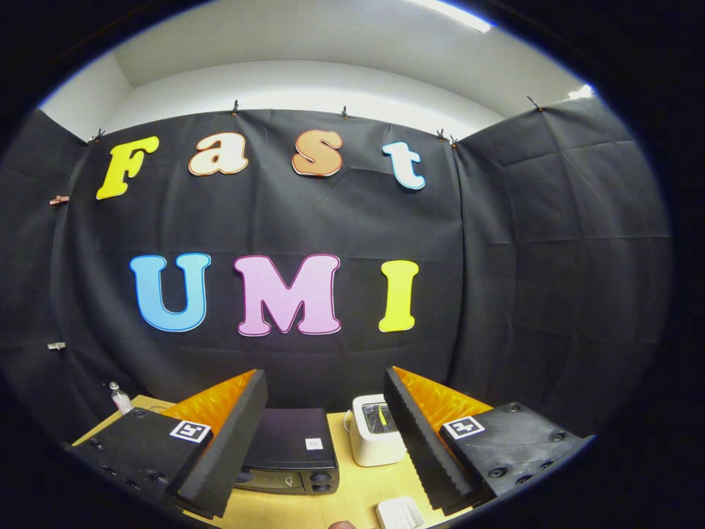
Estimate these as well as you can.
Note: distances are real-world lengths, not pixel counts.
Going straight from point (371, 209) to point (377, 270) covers 27 cm.
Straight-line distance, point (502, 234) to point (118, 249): 156 cm.
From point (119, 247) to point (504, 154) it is 170 cm.
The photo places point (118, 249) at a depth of 58 cm.
